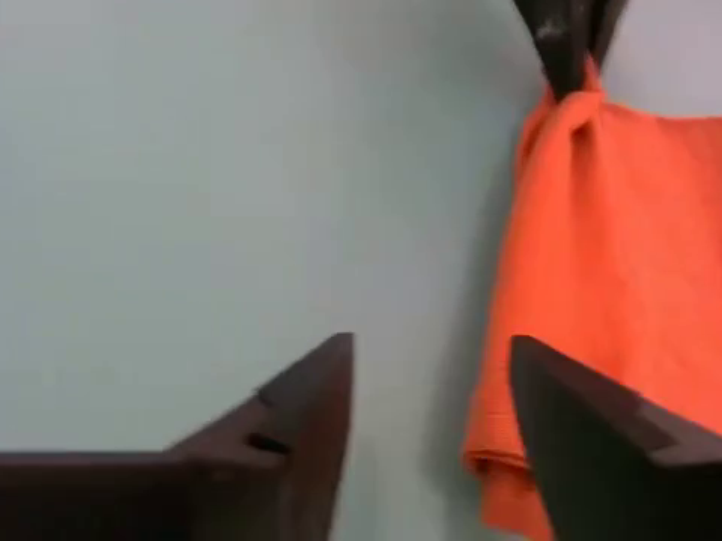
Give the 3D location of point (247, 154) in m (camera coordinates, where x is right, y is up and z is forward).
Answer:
(-0.051, 0.053, 0.224)

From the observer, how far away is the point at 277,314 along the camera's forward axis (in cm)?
18.5

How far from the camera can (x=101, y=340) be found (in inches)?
6.56

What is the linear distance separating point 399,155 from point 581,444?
19.3cm

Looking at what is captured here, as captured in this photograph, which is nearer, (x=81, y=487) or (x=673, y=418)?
(x=81, y=487)

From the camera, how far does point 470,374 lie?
0.189 metres

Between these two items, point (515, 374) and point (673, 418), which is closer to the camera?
point (673, 418)

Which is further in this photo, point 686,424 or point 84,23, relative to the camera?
point 84,23

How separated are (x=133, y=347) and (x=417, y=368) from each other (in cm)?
10.1

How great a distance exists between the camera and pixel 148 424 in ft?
0.511

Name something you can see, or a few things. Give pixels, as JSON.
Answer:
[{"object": "towel", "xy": [637, 271]}]

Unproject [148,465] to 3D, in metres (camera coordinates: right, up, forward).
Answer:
(-0.016, -0.014, 0.036)

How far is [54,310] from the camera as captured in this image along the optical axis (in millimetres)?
168

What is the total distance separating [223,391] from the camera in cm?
16.6

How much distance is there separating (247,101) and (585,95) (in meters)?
0.170

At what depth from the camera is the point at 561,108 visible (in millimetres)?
235

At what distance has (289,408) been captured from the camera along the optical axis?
0.070m

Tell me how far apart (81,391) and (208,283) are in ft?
0.177
